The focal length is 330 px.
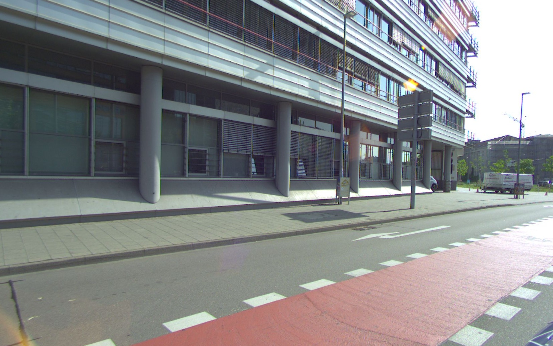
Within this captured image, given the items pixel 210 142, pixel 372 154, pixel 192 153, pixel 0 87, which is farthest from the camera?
pixel 372 154

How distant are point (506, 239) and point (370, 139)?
508 inches

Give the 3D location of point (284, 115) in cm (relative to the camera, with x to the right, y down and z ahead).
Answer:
(33, -235, 1409)

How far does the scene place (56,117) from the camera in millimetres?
8939

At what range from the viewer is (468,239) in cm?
833

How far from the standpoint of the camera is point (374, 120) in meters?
18.9

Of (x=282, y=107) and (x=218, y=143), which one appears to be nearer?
(x=218, y=143)

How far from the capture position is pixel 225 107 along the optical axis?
41.9ft

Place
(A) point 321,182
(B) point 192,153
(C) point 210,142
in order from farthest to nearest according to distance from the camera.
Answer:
1. (A) point 321,182
2. (B) point 192,153
3. (C) point 210,142

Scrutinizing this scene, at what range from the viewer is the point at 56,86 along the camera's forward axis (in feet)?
28.0

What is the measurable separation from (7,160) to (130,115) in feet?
11.2

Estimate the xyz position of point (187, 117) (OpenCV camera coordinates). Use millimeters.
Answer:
(-3052, -1848, 11438)

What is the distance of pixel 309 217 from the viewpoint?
36.6 ft

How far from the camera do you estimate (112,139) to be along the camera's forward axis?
9.76 m

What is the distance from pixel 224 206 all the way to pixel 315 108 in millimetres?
7222

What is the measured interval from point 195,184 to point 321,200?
6.60 m

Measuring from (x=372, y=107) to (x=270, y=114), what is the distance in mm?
6915

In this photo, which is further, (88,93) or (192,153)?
(192,153)

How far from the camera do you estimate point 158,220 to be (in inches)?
356

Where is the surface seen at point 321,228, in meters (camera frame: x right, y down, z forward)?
(1.29, 1.54, 9.50)

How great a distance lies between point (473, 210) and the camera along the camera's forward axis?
15892mm

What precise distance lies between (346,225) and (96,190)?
7.30m
